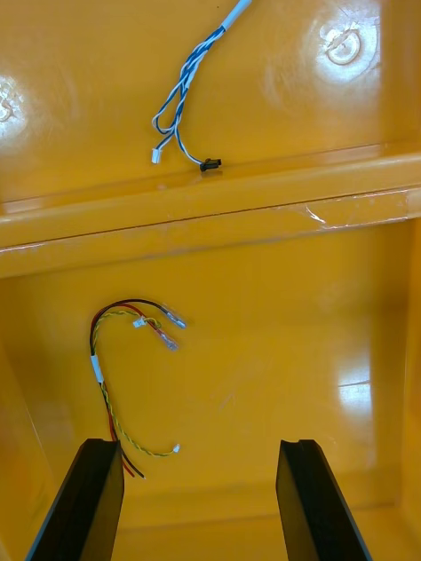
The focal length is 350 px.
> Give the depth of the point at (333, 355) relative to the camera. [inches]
10 inches
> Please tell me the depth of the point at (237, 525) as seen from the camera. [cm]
32 centimeters
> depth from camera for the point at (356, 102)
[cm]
21 centimeters
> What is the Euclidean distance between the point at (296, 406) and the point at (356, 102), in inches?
9 inches
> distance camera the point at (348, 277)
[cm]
25 centimeters
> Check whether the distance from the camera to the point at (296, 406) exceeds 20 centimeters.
yes
